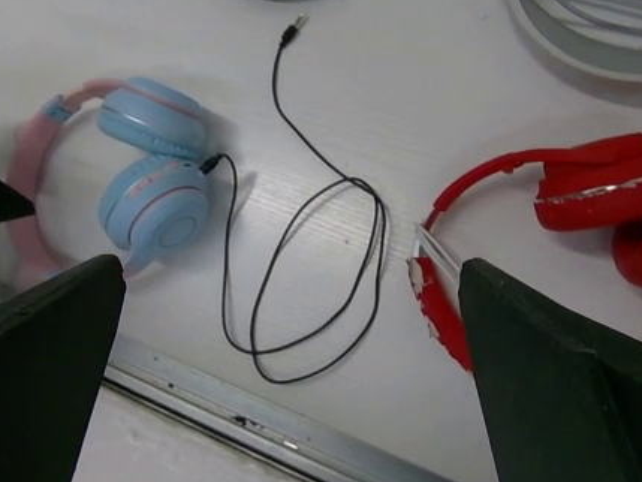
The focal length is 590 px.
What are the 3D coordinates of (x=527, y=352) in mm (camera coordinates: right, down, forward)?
(36, 19, 104)

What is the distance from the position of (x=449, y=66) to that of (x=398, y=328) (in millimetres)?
209

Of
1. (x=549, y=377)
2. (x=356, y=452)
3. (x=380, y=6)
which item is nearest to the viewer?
(x=549, y=377)

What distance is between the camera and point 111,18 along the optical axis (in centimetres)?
54.6

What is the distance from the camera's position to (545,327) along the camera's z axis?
98 mm

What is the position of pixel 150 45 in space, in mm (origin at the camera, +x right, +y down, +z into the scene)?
(-159, -182, 532)

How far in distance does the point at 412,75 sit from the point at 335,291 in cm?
18.3

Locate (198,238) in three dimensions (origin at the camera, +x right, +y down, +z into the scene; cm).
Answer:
(-10.4, -0.2, 49.7)

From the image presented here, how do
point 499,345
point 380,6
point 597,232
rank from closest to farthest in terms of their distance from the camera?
point 499,345, point 597,232, point 380,6

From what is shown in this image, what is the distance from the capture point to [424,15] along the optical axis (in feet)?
1.540

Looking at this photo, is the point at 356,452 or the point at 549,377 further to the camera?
the point at 356,452

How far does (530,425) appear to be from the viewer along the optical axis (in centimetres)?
10.4

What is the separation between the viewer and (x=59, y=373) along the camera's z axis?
11.4 cm

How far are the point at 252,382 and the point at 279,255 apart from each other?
10.2cm

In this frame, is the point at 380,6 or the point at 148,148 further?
the point at 380,6

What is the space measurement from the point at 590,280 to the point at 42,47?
53.5 centimetres

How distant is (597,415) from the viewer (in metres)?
0.080

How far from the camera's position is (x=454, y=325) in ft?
1.357

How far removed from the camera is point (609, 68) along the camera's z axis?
39.0cm

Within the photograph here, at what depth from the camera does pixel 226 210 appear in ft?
1.617

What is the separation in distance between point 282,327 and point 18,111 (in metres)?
0.342

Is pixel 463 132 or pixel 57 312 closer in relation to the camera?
pixel 57 312

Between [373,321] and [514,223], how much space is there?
0.416ft
